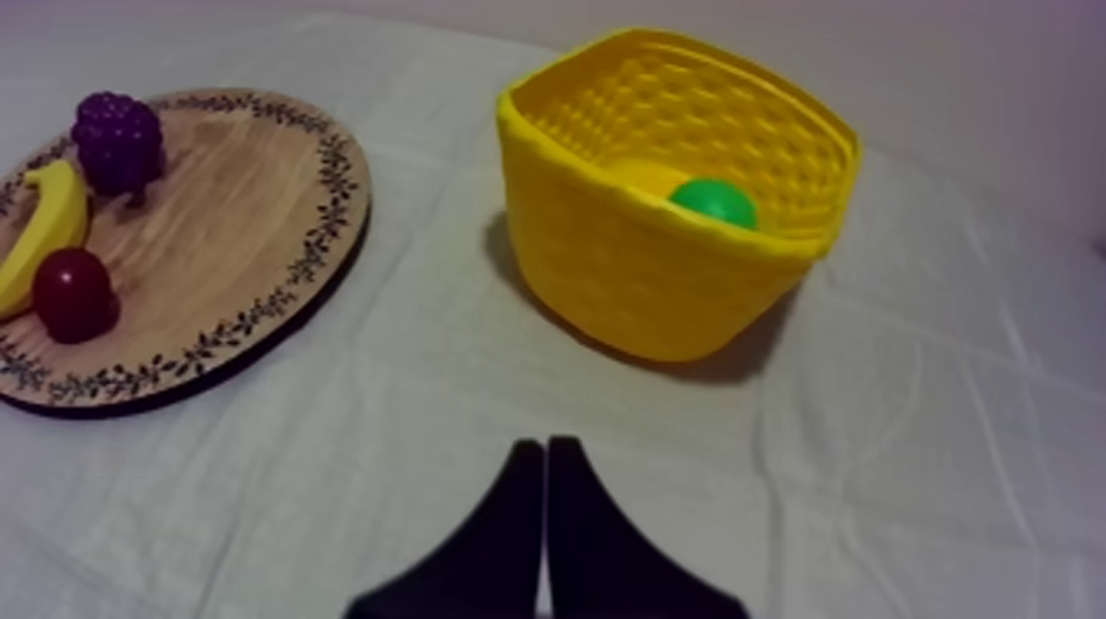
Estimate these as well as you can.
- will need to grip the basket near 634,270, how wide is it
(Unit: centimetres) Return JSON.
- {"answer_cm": 16.3}
